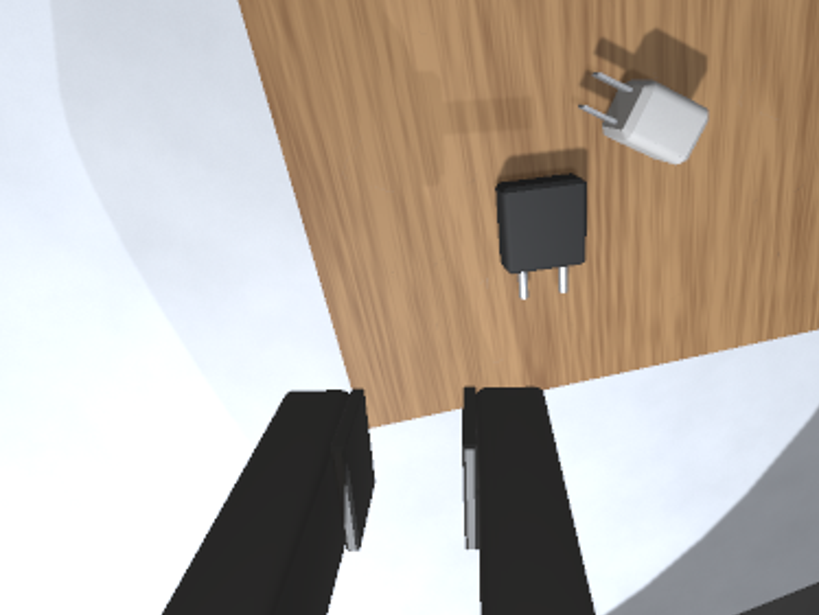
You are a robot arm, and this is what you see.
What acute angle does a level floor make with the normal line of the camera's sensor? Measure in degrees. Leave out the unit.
67
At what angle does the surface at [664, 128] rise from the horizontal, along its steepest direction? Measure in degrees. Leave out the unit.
0
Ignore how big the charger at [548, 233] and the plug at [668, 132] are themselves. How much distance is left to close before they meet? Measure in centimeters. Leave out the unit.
2
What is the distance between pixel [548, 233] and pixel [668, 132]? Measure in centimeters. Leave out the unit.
6
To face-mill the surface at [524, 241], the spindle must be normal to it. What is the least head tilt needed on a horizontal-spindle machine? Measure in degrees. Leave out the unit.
90
